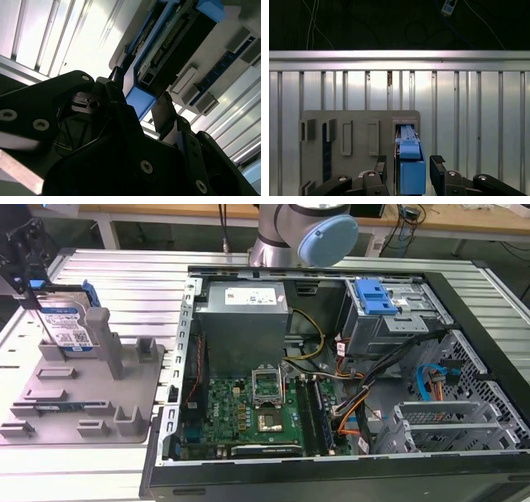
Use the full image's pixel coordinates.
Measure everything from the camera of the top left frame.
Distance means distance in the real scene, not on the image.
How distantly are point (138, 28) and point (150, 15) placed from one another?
0.107 ft

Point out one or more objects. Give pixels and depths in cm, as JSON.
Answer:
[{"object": "disk", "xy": [163, 53], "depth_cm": 11.3}]

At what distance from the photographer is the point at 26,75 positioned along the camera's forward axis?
0.28 m

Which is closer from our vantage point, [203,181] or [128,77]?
[203,181]

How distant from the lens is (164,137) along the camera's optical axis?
0.12 m

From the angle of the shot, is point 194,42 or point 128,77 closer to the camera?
point 194,42

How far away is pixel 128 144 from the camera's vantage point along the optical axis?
0.227ft

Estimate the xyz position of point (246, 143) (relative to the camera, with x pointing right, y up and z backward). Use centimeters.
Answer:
(27.1, -10.7, -37.3)

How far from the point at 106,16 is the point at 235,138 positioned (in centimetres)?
37.3

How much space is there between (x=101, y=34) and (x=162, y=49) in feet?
0.54

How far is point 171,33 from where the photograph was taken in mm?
109

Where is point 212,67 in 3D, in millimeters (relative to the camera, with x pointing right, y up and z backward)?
(139, 51, -271)

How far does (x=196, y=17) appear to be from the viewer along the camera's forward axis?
0.328 feet

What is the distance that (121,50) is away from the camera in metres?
0.26

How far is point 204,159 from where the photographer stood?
104 millimetres

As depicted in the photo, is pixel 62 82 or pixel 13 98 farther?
pixel 62 82

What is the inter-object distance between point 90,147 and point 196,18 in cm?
9.7

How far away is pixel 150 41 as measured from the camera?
0.14 meters
